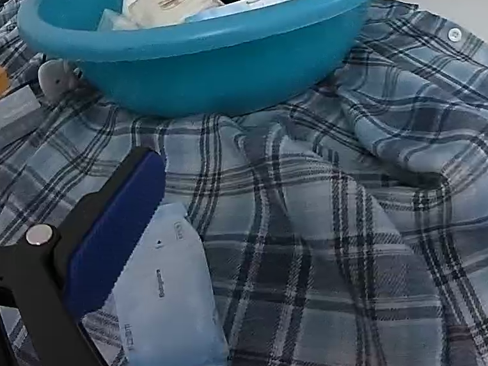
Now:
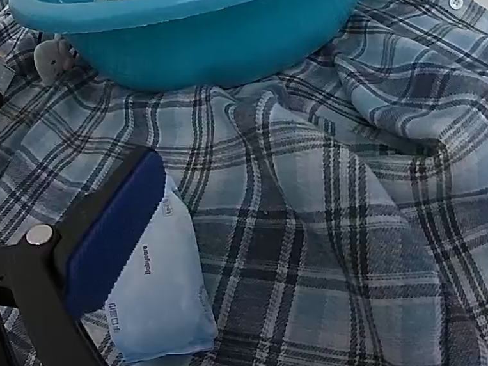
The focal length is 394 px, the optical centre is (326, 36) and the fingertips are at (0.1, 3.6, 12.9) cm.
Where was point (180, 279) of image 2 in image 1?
[193, 301]
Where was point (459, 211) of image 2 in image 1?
[458, 238]
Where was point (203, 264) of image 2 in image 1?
[214, 287]
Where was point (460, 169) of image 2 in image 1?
[460, 200]
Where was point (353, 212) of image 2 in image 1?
[360, 240]
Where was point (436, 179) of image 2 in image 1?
[438, 210]
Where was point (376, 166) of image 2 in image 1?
[381, 197]
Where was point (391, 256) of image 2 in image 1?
[396, 281]
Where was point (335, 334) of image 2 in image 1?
[342, 353]
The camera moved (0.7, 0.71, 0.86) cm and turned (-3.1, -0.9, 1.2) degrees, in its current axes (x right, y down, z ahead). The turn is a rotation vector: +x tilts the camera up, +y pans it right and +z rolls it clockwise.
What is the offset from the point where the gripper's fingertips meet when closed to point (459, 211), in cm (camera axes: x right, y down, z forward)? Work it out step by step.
Same point in image 1: (458, 238)
Lens distortion: too large to triangulate
Estimated depth ≈ 14.7 cm
Right of the camera ≈ 5.6 cm
Down from the camera ≈ 7.4 cm
Offset = (right, down, depth) - fingertips = (5.6, 7.4, 14.7) - (0.1, 3.6, 12.9) = (5.5, 3.8, 1.8) cm
Would closing now pinch that exact spot? no
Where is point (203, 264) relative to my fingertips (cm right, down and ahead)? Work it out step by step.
Same point in image 1: (214, 287)
Lens distortion: large, but it has little effect on this depth
Corrected for the turn = (214, 287) rotated by (3.1, 0.9, -1.2) degrees = (229, 259)
Disparity in x = 229 - 203 = 26 px
Pixels from centre = 229 - 326 = -97 px
Depth = (focal length * move right - pixels from centre * move ahead) / disparity = (394 * 0.7 - (-97) * 0.86) / 26 = (275.8 - (-83.42)) / 26 = 359.22 / 26 = 13.8 cm
Right of the camera ≈ -5.1 cm
Down from the camera ≈ 9.5 cm
Offset = (right, down, depth) - fingertips = (-5.1, 9.5, 13.8) - (0.1, 3.6, 12.9) = (-5.2, 5.9, 0.9) cm
Would closing now pinch that exact spot? no
